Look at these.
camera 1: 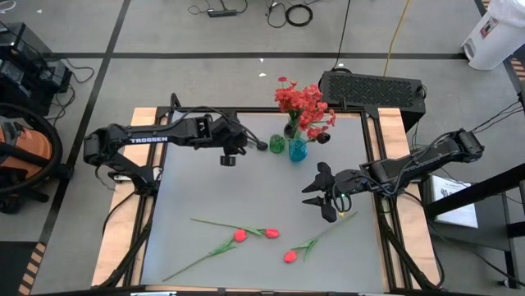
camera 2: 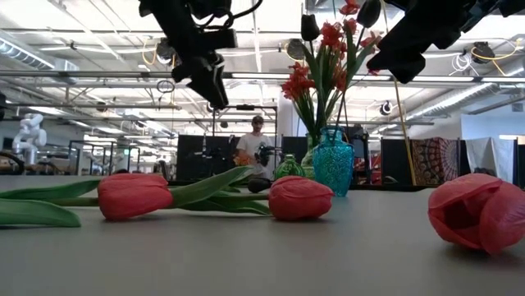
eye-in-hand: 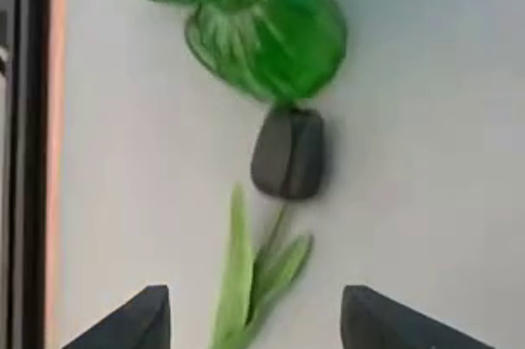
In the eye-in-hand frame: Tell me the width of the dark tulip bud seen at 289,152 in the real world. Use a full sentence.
The span of the dark tulip bud seen at 289,152 from edge to edge is 3 centimeters.
